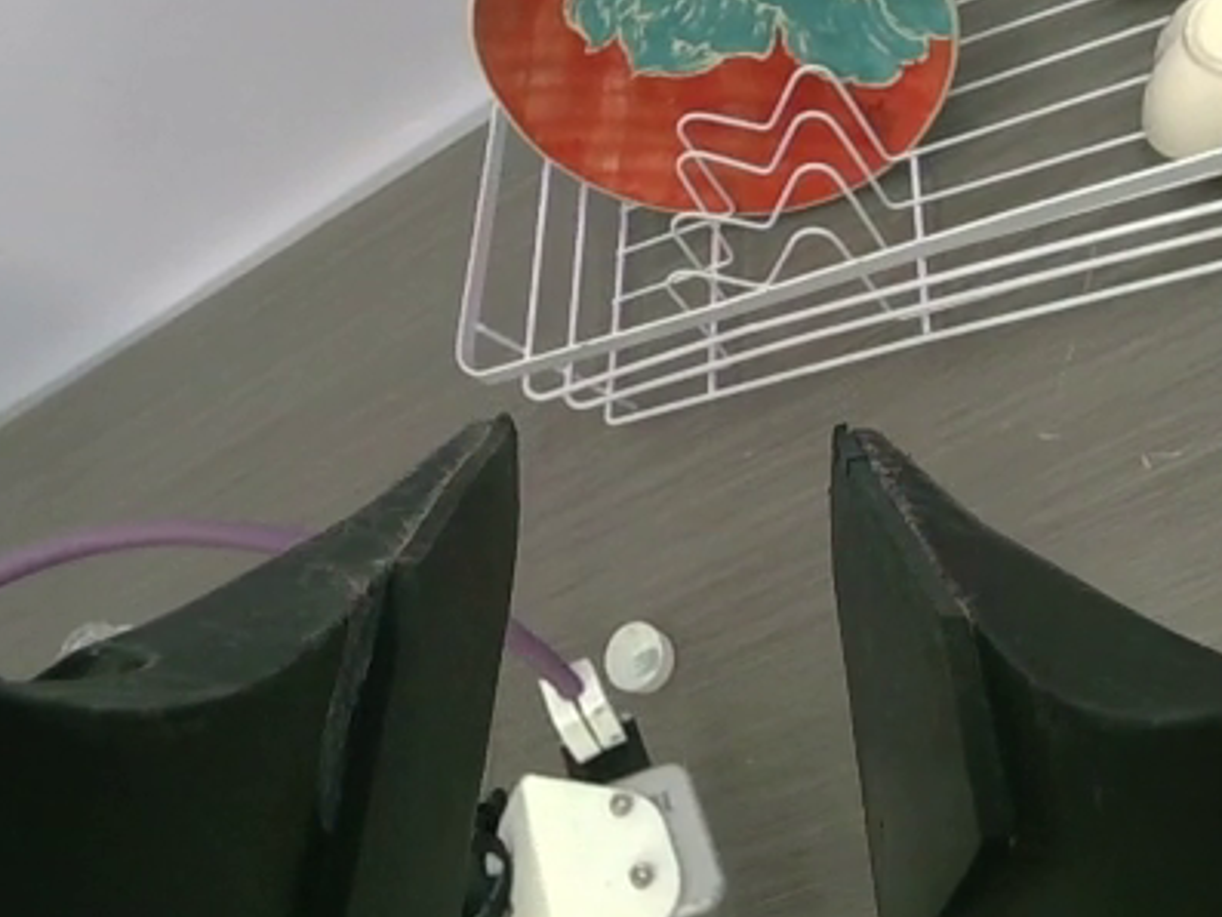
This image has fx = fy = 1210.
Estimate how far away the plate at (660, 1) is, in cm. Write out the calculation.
Real span ≈ 21.2 cm
Edges: (472, 24), (955, 24)
Apparent span = 955 − 472 = 483 px
Depth = focal length × real span ÷ apparent span = 1210 × 21.2 ÷ 483 = 53.1 cm
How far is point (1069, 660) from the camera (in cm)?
7.7
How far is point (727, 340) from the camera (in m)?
0.598
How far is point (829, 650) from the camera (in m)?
0.506
